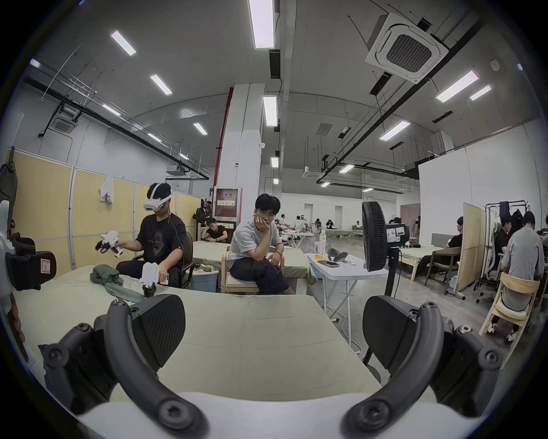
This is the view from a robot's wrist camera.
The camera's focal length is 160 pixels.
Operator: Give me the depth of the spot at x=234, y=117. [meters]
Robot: 4.06 m
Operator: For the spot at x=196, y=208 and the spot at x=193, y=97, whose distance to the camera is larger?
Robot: the spot at x=193, y=97
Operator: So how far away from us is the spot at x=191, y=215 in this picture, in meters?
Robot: 3.18 m
